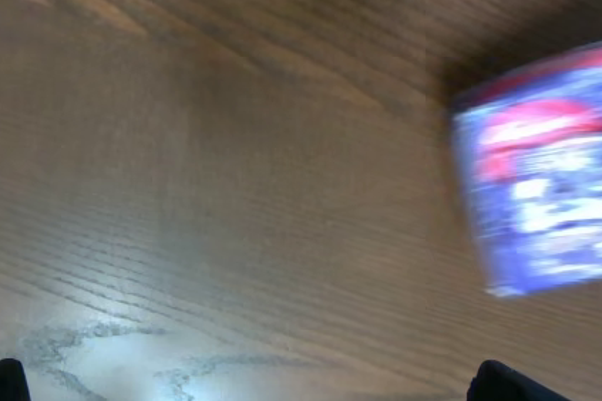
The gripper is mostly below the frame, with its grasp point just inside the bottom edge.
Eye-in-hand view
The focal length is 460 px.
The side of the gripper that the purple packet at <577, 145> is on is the right.
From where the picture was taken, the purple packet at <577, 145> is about 10.3 inches away.
